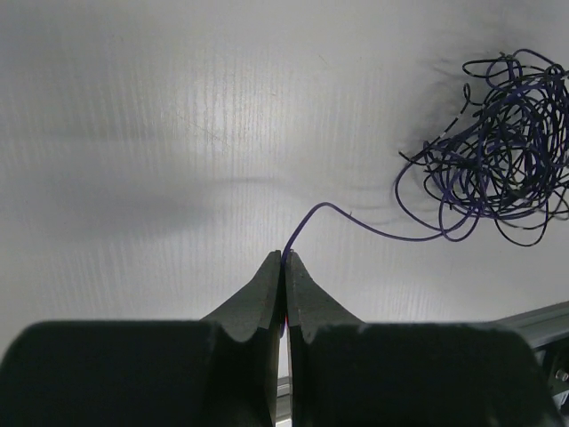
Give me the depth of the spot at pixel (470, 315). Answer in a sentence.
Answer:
That's 30.5 cm.
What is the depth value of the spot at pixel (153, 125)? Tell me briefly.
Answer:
17.3 cm or so.
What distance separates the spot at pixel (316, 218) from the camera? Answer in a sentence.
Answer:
Its depth is about 22.1 cm.
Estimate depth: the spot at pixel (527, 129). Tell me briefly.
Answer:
23.5 cm from the camera.
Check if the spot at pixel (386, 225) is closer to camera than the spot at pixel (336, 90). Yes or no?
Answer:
No
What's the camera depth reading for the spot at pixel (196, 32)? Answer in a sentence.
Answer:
Its depth is about 16.6 cm.
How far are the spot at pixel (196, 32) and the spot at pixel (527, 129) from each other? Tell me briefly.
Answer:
Around 23.0 cm, point to point.
